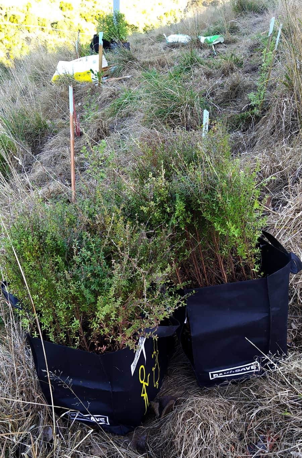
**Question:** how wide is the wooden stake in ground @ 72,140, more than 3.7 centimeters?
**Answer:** No.

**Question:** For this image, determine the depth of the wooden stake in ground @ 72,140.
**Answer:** I'd estimate 2.594 meters.

